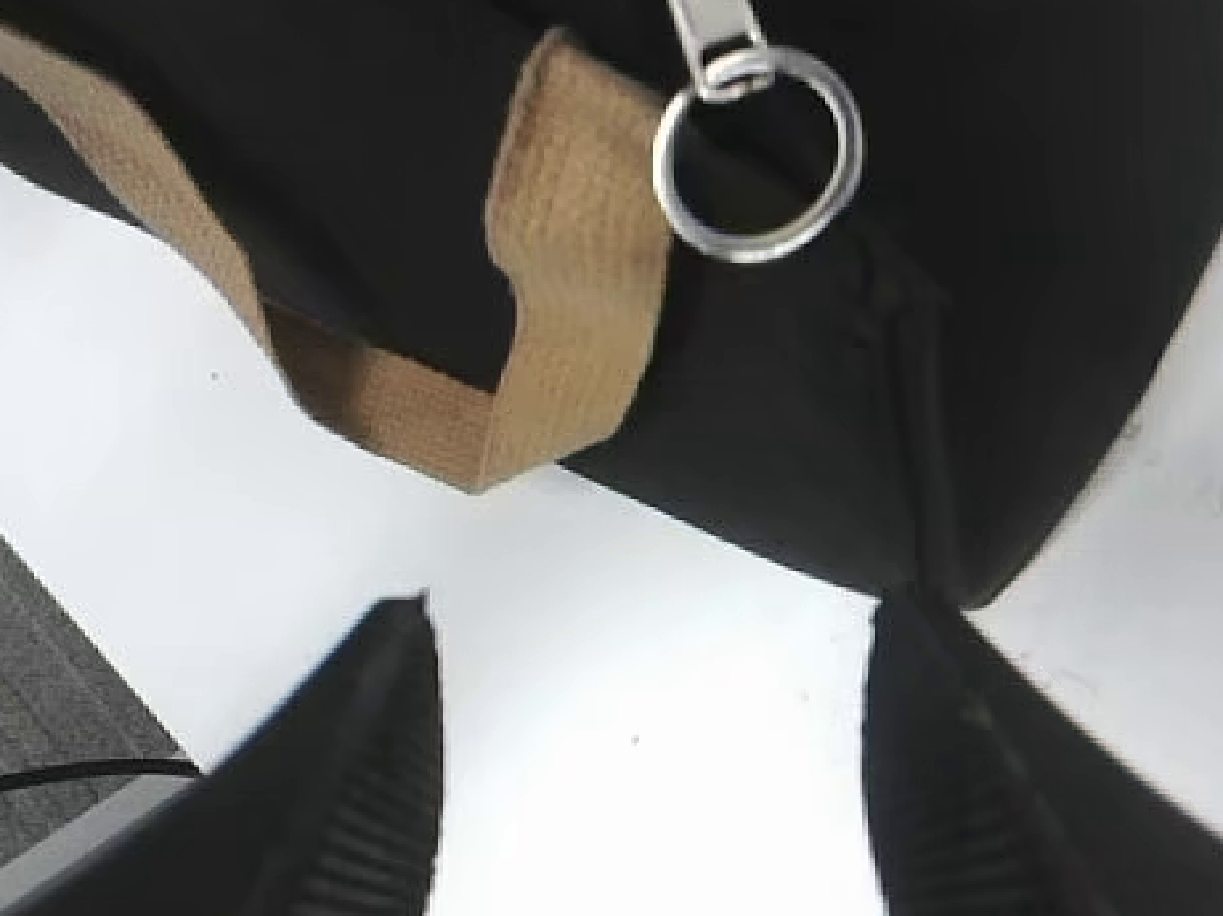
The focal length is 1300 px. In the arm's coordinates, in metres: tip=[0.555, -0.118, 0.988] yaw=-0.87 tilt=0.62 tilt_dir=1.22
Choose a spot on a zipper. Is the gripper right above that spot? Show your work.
Zipper: pixel (728, 78)
Spot straight below the gripper: (922, 613)
Offset right in the image ~ 0.000 m
Offset up in the image ~ 0.071 m
Image right, in the arm's axes = (cos(yaw), sin(yaw)) = (cos(-0.87), sin(-0.87)) = (0.645, -0.764)
Image up, in the arm's axes = (-sin(yaw), cos(yaw)) = (0.764, 0.645)
Move = offset right * image right + offset up * image up = 0.000 * (0.645, -0.764) + 0.071 * (0.764, 0.645) = (0.054, 0.046) m
New position = tip + move = (0.555, -0.118) + (0.054, 0.046) = (0.609, -0.072) m
Distance to move = sqrt(0.054**2 + 0.046**2) = 0.071 m
Lined up (within 0.02 m)? 0.071 >= 0.02, so no
